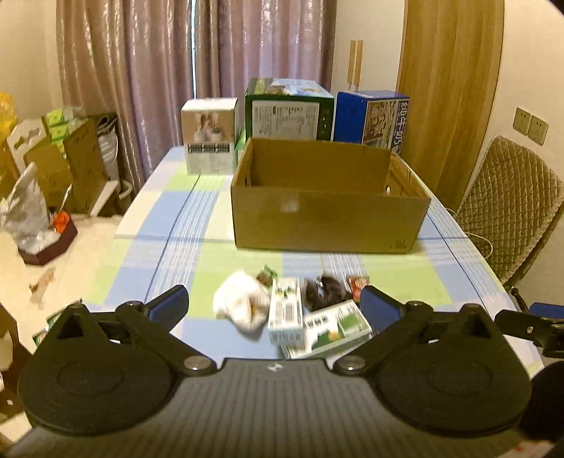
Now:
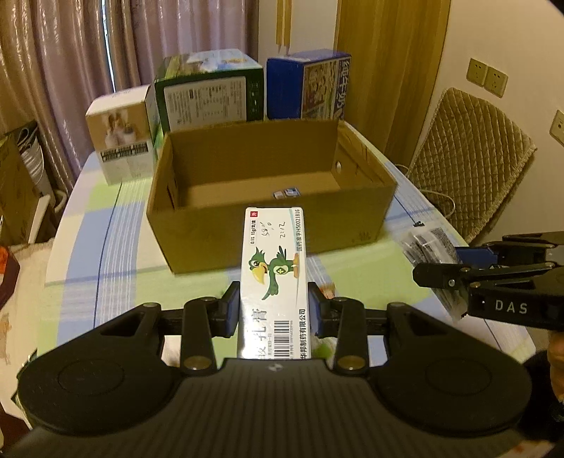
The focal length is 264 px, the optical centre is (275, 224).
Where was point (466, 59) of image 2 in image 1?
[513, 108]
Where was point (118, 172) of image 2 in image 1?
[200, 165]
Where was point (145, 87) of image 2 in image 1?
[234, 99]
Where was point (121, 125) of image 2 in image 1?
[210, 125]
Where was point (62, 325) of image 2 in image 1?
[124, 268]
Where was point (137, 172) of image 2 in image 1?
[216, 168]
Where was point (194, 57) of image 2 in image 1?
[278, 82]
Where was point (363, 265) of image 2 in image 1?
[396, 269]
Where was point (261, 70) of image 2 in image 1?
[332, 100]
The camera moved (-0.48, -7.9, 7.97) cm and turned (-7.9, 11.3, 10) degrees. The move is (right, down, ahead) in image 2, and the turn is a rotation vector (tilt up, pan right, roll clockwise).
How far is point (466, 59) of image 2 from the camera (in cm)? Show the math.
In image 1: (513, 108)
Lens distortion: too large to triangulate
Estimated depth ~ 63.3 cm
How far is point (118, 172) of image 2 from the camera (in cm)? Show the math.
In image 1: (200, 165)
Lens distortion: too large to triangulate
Estimated depth ~ 50.6 cm
